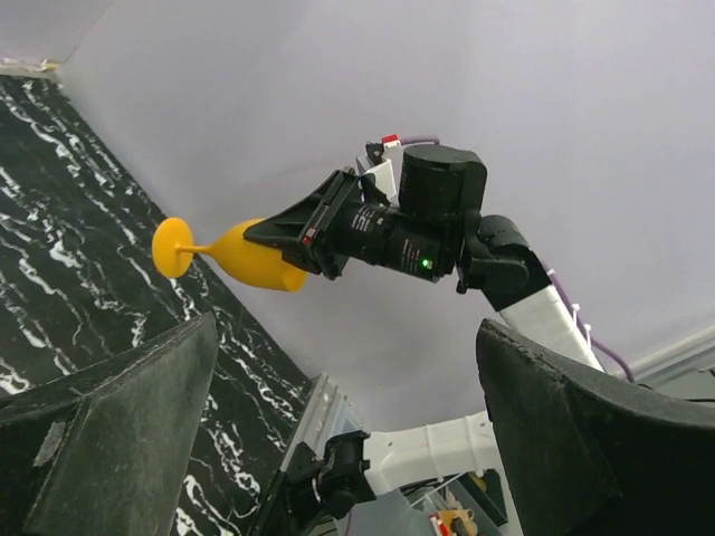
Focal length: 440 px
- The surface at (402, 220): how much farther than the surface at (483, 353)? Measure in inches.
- approx. 10.4 in
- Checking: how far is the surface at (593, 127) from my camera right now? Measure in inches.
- approx. 24.7 in
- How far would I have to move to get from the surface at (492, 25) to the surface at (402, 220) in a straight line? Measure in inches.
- approx. 15.6 in
